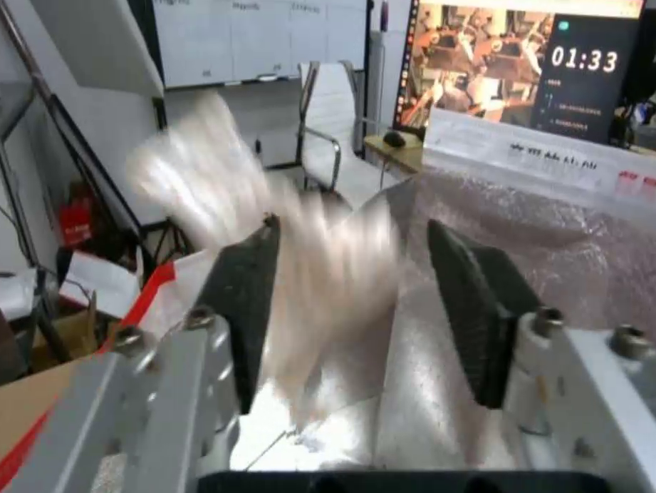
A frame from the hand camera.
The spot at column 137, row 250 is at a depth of 218.5 centimeters.
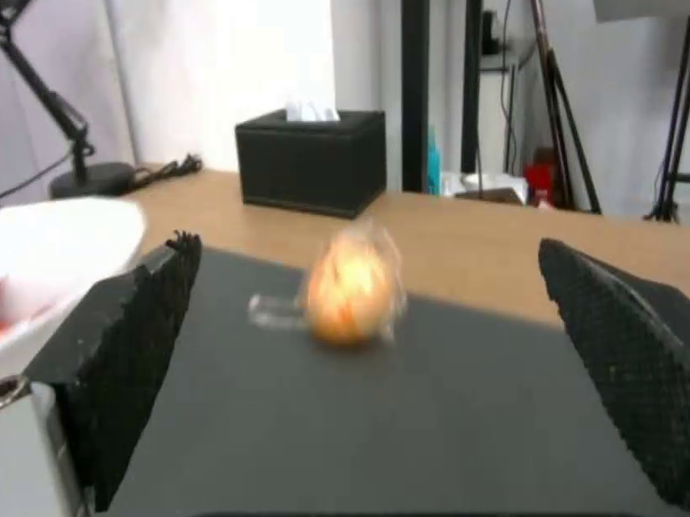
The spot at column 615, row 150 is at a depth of 242.0 centimeters.
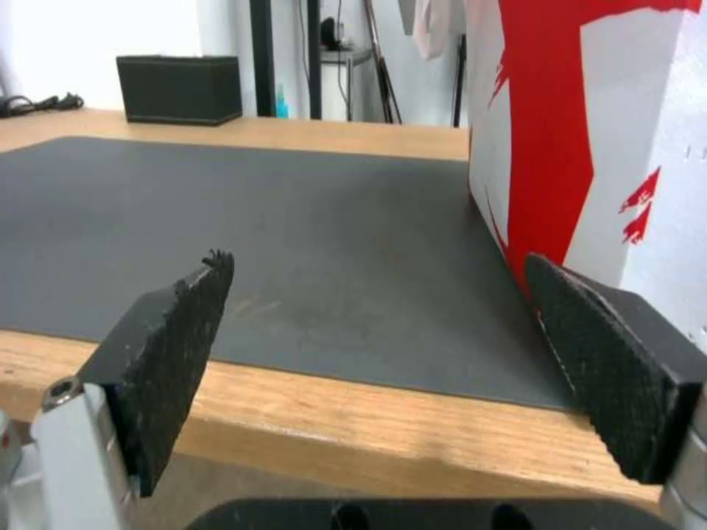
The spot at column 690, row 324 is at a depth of 15.8 centimeters.
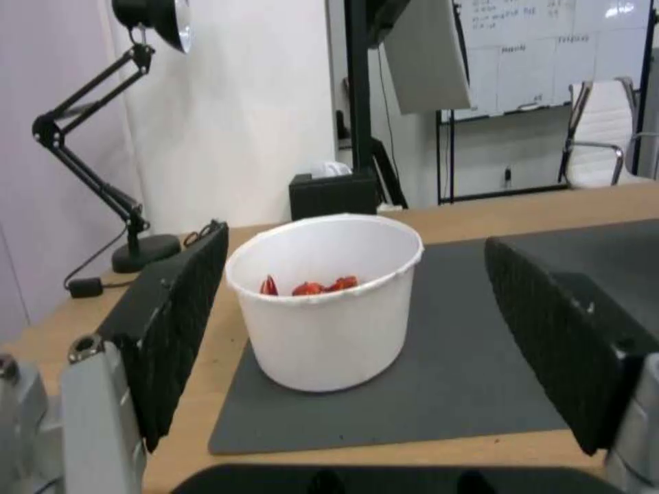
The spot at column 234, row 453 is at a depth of 29.9 centimeters.
